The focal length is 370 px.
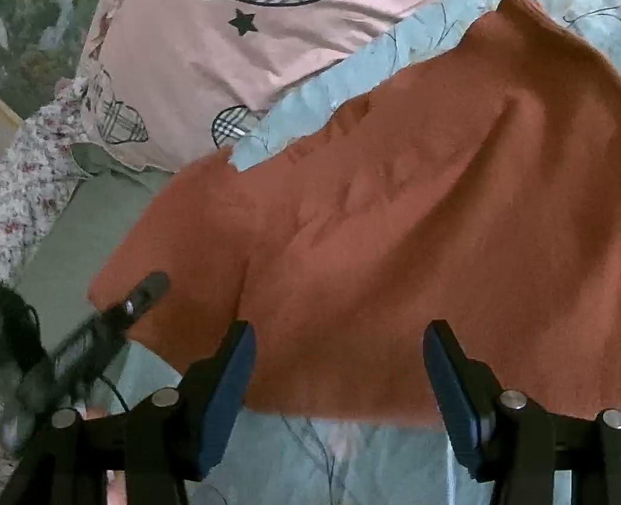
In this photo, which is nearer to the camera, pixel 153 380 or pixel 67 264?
pixel 153 380

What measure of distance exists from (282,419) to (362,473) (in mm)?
89

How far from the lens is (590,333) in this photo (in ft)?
0.359

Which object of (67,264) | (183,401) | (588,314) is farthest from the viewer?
(67,264)

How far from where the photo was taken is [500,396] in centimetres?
7.2

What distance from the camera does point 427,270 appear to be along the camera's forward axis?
0.600ft

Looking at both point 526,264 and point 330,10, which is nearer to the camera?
point 526,264

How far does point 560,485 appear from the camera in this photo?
0.282ft

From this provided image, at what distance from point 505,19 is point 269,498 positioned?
0.353 metres

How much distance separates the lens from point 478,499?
0.356ft

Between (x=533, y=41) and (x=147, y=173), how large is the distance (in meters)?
0.761

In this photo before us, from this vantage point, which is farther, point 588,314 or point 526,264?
point 526,264

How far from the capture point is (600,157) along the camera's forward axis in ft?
0.437

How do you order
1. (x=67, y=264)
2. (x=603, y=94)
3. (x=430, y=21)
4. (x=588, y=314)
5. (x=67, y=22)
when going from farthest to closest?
(x=67, y=22) → (x=67, y=264) → (x=430, y=21) → (x=603, y=94) → (x=588, y=314)

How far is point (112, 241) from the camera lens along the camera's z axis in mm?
657

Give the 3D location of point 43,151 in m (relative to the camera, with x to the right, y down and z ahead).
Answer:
(-0.622, -0.220, 0.662)

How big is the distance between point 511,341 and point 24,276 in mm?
806

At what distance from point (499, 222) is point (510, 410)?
0.126 metres

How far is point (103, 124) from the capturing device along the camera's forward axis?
2.229 ft

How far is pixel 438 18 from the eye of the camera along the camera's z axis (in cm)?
31.1

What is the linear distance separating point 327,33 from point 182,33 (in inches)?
8.62

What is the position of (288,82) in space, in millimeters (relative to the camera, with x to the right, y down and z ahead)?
(-34, -241, 487)

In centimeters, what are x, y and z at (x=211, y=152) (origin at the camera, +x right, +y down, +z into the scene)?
(-18.7, -18.5, 65.8)
